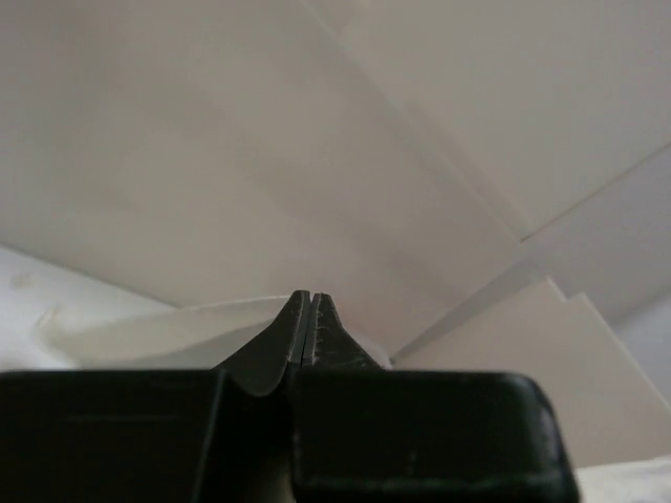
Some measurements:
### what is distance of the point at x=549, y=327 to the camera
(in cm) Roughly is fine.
93 centimetres

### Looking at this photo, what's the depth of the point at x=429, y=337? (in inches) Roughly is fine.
44 inches

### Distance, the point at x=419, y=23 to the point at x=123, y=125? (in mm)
419 millimetres

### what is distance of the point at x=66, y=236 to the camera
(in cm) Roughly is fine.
62 centimetres

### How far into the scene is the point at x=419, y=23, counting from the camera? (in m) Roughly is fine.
0.55 metres

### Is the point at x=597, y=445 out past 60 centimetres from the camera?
yes

